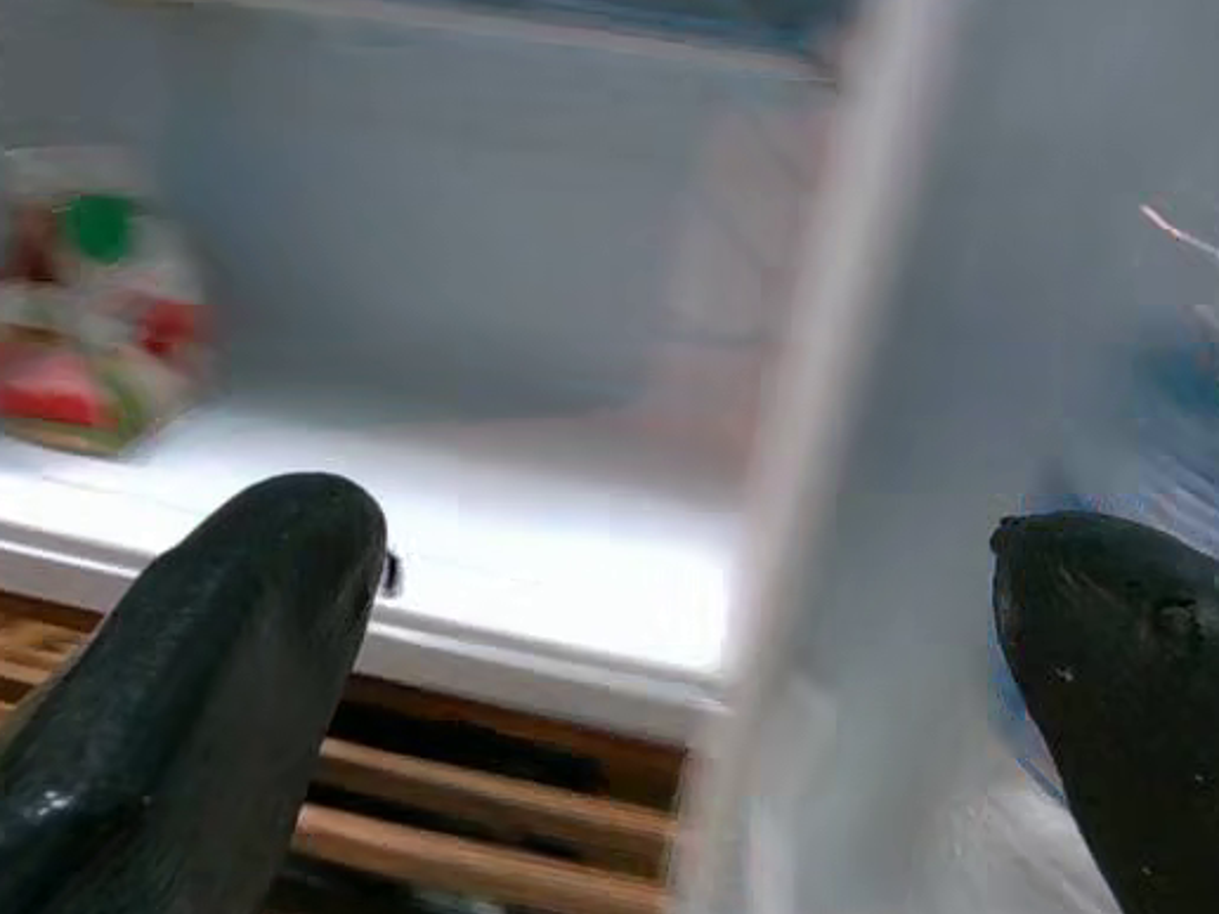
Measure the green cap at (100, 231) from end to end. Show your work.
Physical size ≈ 2.6 cm
Opposite edges: (100, 194), (100, 260)
Size in the image = 260 − 194 = 66 px
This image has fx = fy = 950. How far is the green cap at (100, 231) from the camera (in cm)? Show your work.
Distance = focal length × physical size ÷ size in the image = 950 × 2.6 ÷ 66 = 37.4 cm
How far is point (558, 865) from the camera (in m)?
0.299
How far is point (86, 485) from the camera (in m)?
0.365
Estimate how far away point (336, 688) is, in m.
0.093
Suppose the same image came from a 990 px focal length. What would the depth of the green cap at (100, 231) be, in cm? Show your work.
Distance = focal length × physical size ÷ size in the image = 990 × 2.6 ÷ 66 = 39.0 cm
